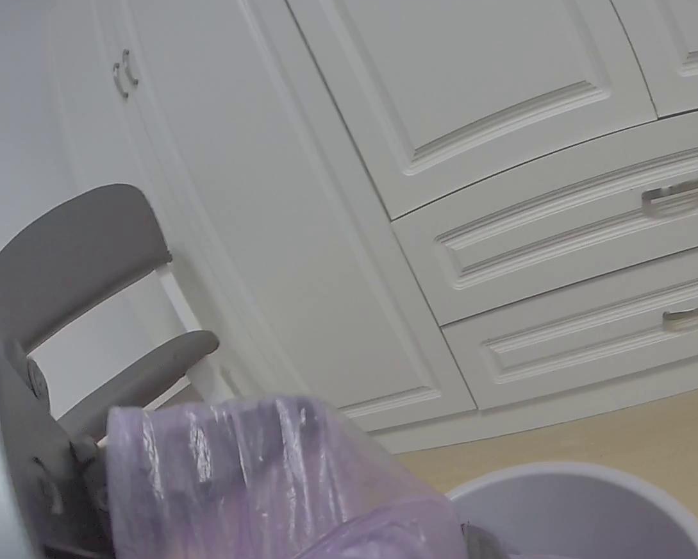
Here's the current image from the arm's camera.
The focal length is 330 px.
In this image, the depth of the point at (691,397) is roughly 329 millimeters.
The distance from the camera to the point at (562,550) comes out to 169 millimeters.
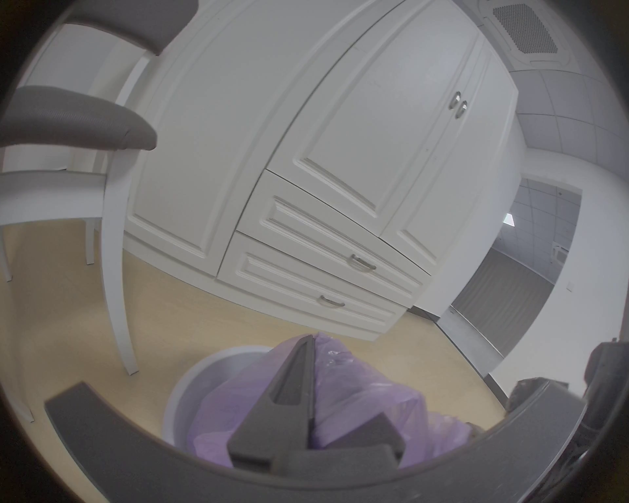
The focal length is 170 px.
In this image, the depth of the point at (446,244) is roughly 613 millimeters.
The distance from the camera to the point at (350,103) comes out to 353 millimeters.
